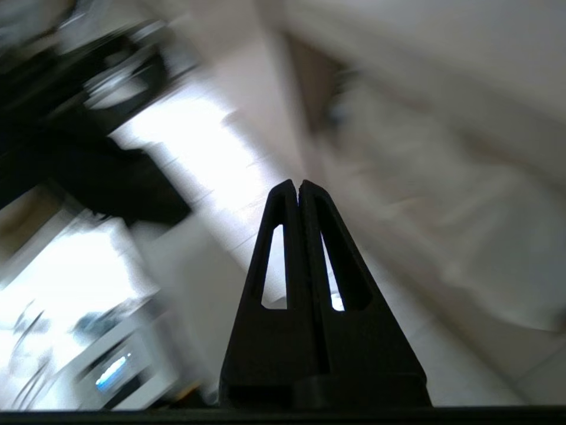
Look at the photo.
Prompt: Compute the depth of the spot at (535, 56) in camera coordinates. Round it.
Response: About 50 cm

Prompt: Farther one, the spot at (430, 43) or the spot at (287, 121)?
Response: The spot at (287, 121)

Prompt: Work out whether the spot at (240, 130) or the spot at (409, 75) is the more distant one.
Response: The spot at (240, 130)

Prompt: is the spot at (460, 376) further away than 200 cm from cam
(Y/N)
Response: N

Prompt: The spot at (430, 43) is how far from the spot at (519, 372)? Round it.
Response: About 84 cm

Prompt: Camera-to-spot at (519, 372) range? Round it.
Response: About 96 cm

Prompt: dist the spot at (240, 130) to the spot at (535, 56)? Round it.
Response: About 161 cm

